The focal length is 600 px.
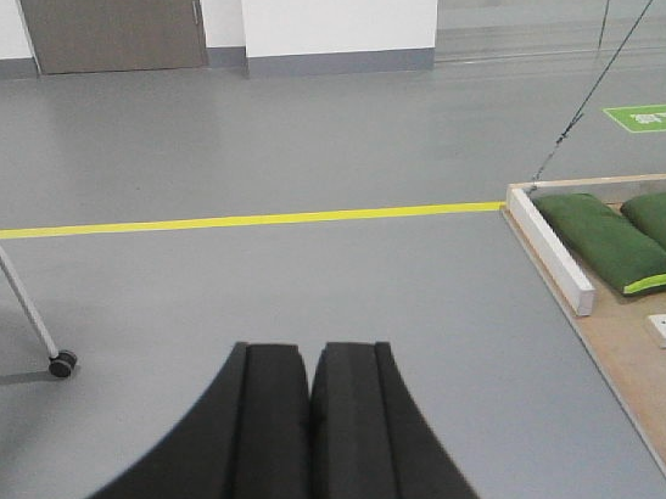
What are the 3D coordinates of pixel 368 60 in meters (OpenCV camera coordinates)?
(0.182, -0.981, 3.098)

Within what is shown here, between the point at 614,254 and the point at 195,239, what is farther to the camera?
the point at 195,239

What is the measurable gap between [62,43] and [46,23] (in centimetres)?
11.9

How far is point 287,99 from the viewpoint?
284.9cm

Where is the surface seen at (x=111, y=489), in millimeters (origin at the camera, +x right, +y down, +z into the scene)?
(-34, 37, 94)

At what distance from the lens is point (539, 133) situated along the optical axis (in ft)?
7.90

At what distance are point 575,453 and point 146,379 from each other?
0.91m

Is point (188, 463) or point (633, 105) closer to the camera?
point (188, 463)

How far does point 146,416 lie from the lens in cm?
128.1

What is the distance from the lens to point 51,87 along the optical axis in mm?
3158

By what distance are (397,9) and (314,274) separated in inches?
72.62

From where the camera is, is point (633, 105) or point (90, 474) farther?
point (633, 105)

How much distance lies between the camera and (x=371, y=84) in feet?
9.72

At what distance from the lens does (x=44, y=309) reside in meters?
1.59

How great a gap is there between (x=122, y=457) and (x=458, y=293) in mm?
882

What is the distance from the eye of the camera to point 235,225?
190.9 centimetres

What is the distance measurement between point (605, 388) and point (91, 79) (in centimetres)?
296.0

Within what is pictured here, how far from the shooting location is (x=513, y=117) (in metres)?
2.55

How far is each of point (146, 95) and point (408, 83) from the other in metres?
1.31

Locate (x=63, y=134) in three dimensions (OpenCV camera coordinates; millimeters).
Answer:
(-1183, -506, 2607)

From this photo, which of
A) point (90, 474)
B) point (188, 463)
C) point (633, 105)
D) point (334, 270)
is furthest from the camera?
point (633, 105)

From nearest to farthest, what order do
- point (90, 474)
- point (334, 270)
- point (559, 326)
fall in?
point (90, 474)
point (559, 326)
point (334, 270)

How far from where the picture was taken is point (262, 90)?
2.96 meters
